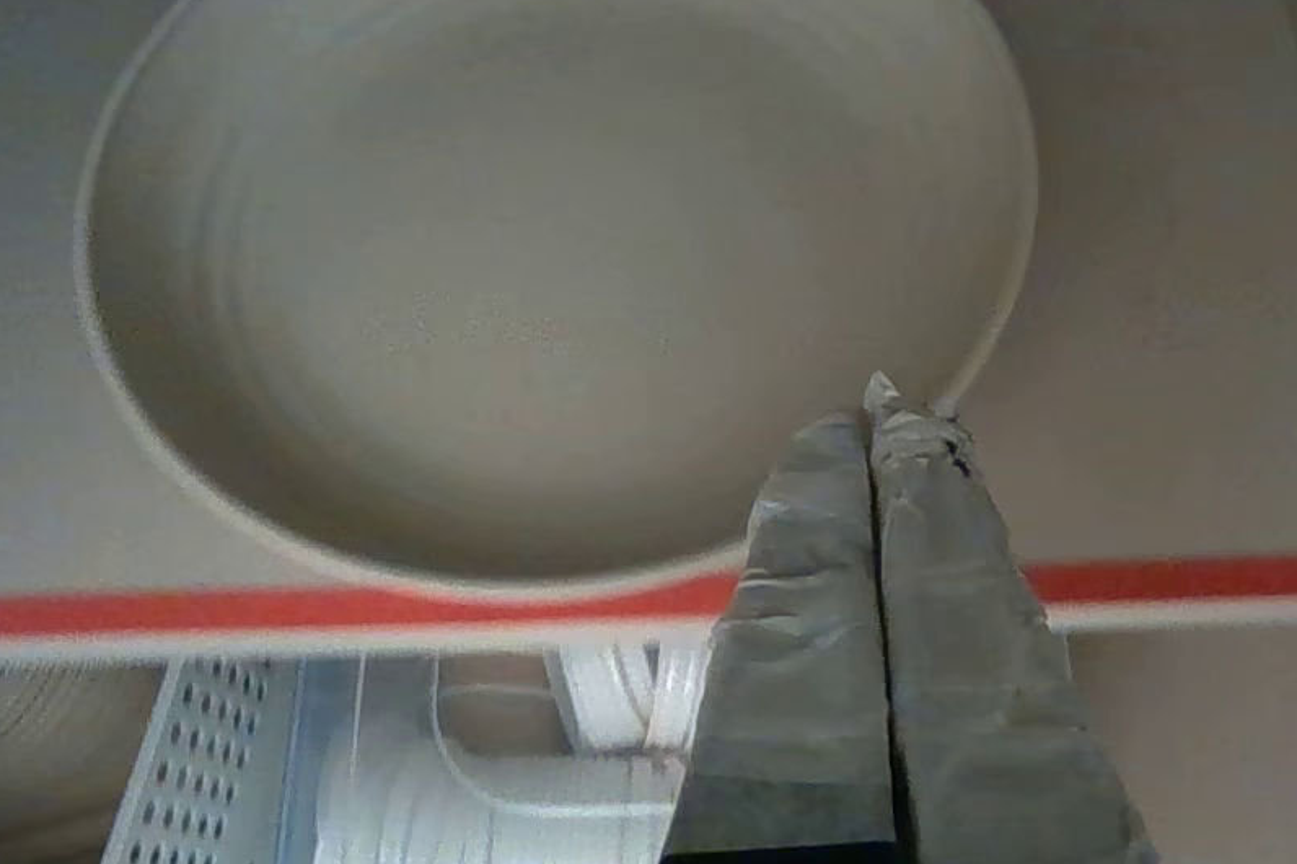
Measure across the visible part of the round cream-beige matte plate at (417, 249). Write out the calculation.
True size: about 19.7 cm
Edge pixels: (77, 249), (1027, 249)
Apparent size = 1027 - 77 = 950 px
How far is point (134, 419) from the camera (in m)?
0.20
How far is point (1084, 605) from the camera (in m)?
0.22
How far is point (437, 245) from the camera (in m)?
0.26
